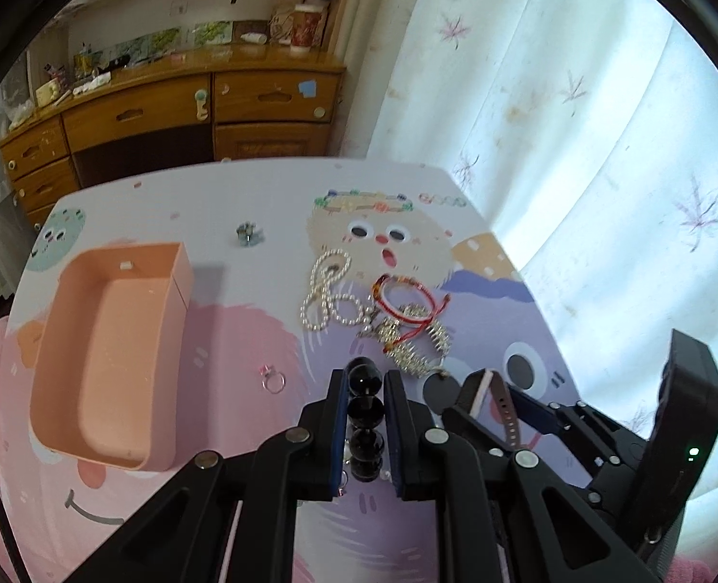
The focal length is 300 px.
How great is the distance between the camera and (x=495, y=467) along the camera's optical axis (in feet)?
0.206

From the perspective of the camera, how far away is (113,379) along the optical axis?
0.172m

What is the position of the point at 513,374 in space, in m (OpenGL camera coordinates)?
(0.159, -0.084, -0.266)

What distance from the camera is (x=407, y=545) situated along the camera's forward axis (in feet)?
0.512

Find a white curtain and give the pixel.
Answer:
(578,148)

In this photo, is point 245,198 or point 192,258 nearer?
point 192,258

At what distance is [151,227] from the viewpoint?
271 millimetres

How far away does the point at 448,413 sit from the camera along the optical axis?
165 millimetres

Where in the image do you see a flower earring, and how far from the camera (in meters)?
(248, 233), 0.277 meters

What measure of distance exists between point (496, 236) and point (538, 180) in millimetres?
113

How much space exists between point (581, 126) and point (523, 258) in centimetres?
20.0

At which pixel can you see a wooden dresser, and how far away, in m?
(170, 120), 0.575 m

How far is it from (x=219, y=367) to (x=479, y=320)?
0.255 metres

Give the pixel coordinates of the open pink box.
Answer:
(108,355)

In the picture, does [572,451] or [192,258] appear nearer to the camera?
[572,451]

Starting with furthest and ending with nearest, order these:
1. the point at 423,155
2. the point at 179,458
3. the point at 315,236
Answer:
1. the point at 423,155
2. the point at 315,236
3. the point at 179,458

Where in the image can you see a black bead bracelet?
[363, 412]

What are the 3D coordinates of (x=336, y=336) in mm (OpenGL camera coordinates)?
(-19, -38, -248)

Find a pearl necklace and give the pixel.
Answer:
[329,292]

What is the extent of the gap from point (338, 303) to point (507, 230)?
27.3 centimetres

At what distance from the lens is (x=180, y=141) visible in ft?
2.109

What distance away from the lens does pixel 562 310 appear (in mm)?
295

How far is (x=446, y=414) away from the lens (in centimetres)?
16.6
